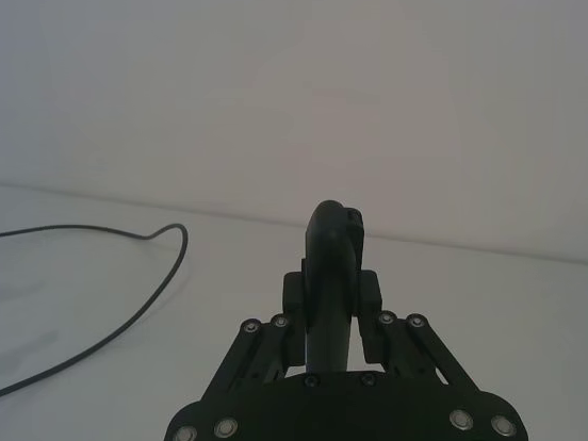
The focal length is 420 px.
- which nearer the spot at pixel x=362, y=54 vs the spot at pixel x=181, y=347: The spot at pixel x=181, y=347.
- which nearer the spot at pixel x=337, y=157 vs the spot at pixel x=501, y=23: The spot at pixel x=501, y=23.
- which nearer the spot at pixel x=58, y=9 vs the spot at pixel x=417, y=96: The spot at pixel x=417, y=96.
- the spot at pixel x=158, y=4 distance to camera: 48 cm.
